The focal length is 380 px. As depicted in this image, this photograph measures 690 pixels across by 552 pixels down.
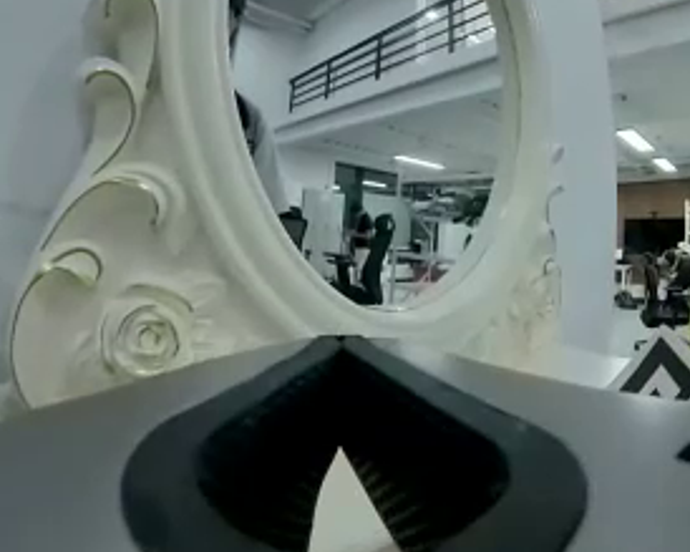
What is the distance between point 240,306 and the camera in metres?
0.296

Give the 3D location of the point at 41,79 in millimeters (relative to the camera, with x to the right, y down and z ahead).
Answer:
(-190, -107, 172)

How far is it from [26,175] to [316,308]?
239 mm

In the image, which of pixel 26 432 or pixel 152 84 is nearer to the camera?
pixel 26 432

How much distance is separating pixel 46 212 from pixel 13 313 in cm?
6.7

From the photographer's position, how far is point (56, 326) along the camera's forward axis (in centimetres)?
21.1

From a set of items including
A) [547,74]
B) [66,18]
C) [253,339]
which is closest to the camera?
[66,18]

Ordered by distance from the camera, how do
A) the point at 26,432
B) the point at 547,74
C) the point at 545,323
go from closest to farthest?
the point at 26,432, the point at 547,74, the point at 545,323

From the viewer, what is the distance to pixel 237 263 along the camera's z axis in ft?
0.926

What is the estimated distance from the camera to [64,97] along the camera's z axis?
18.4cm

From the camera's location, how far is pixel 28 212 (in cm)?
19.3

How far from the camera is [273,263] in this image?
298mm

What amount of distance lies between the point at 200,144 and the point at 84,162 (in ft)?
0.253

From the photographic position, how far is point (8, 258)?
0.192 meters

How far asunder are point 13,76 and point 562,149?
725mm

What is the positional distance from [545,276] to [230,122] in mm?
534

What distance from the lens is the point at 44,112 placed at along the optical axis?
0.180 meters

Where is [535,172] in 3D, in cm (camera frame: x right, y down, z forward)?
(27.9, -13.6, 50.8)

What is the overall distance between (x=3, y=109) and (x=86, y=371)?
0.170 metres

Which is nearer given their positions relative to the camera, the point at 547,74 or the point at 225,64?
the point at 225,64

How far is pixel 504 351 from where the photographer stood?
1.704ft

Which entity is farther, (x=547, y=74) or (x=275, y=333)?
(x=547, y=74)

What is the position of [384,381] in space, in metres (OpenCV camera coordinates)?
(0.009, 0.026, 0.095)
